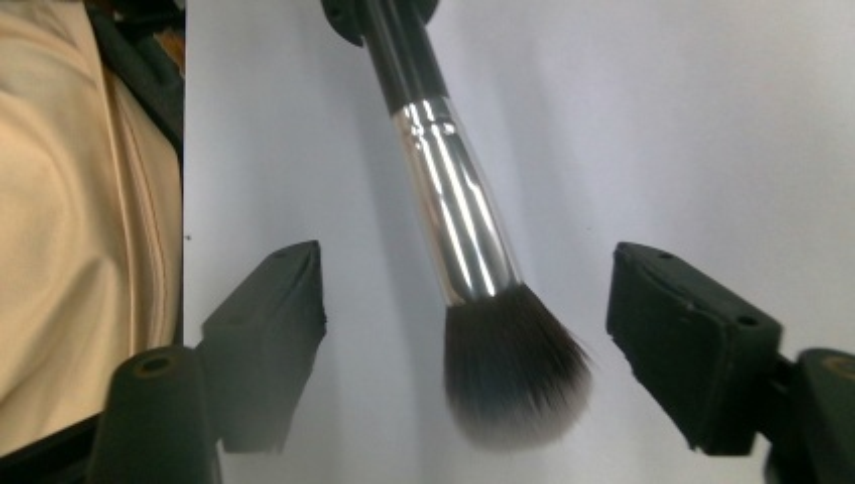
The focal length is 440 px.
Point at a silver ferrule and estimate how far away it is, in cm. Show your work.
Location: (470, 253)
Edge pixels: (423, 101), (485, 298)
Size in the image = √((485 − 423)² + (298 − 101)²) = 207 px
Physical size ≈ 5.0 cm
Distance from the camera = focal length × physical size / size in the image = 440 × 5.0 / 207 = 10.6 cm
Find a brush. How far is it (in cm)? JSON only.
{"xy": [517, 376], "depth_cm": 10.3}
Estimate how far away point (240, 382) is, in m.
0.07
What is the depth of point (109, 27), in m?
0.27
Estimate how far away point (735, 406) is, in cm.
6.7
